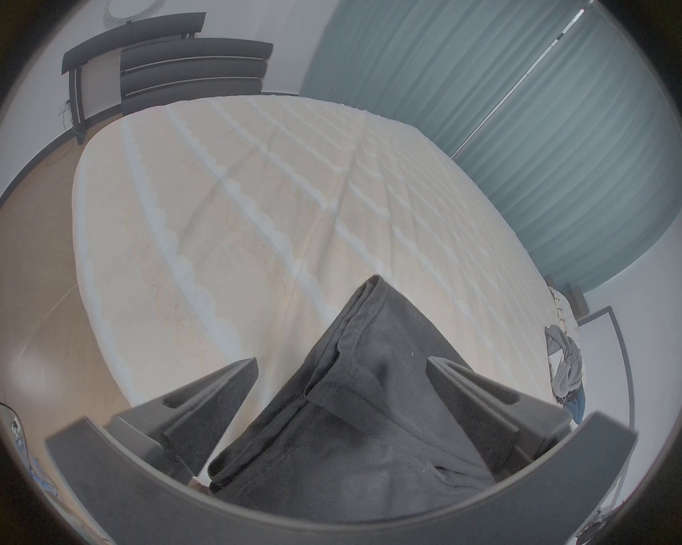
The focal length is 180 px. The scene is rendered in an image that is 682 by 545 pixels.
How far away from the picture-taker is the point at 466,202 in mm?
511

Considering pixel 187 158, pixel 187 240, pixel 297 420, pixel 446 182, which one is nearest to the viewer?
pixel 297 420

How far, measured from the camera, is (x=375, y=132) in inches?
17.72

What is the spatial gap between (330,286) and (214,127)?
0.282m

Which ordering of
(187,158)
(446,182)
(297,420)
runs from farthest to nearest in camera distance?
(446,182)
(187,158)
(297,420)

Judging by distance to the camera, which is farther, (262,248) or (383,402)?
(262,248)

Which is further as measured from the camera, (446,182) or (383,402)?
(446,182)

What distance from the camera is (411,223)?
26.3 centimetres

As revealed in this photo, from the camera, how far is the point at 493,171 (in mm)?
973

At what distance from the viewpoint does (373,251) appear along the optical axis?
0.198 metres

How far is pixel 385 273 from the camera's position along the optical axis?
19.1 centimetres

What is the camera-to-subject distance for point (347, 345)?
0.133 meters

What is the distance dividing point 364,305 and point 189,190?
19.7cm

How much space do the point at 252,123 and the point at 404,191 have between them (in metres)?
0.287

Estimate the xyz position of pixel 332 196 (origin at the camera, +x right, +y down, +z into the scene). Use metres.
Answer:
(-0.009, -0.093, 0.212)

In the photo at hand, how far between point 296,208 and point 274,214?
2.6 centimetres

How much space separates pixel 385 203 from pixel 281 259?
0.181 metres

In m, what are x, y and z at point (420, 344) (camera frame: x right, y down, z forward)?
(0.076, 0.067, 0.158)

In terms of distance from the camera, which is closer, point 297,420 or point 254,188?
point 297,420

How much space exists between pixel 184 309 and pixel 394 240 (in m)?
0.223

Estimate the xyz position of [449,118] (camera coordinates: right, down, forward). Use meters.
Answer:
(0.786, -1.109, 0.943)

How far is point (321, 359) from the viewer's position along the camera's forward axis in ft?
0.400

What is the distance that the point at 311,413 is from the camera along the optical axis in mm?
96
